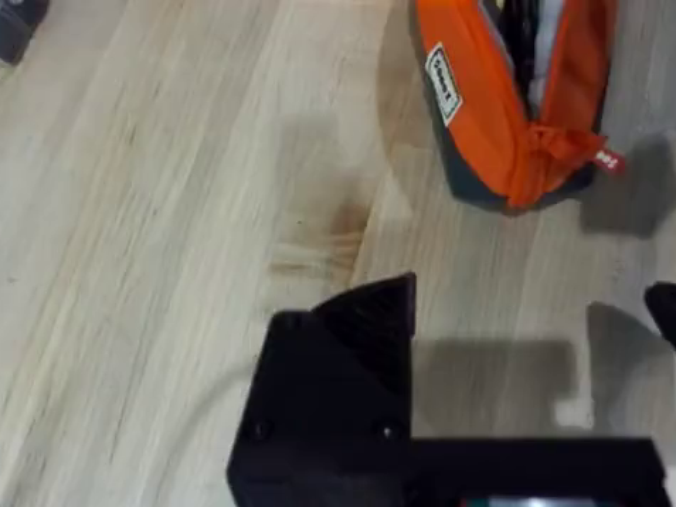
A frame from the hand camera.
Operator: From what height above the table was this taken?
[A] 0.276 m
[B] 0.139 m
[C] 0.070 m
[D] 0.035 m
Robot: [A] 0.276 m
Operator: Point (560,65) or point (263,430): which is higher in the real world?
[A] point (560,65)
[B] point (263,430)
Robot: [B] point (263,430)
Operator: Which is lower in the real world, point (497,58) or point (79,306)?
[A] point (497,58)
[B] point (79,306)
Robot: [B] point (79,306)
